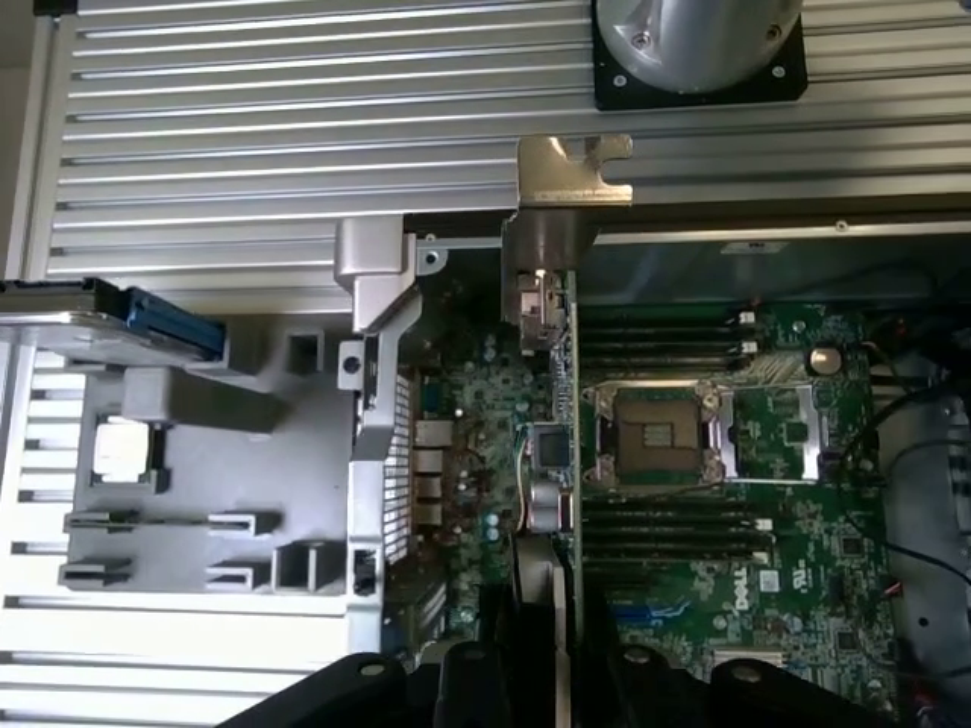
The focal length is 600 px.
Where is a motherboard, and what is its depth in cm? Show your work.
Position in the image: (713, 524)
Endpoints: (440, 513), (882, 506)
Size in the image = sqrt((882 - 440)^2 + (513 - 506)^2) = 442 px
Actual size ≈ 29.1 cm
Distance = focal length * actual size / size in the image = 600 * 29.1 / 442 = 39.5 cm
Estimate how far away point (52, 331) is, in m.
0.34
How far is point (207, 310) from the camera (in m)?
0.48
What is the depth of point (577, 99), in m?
0.47
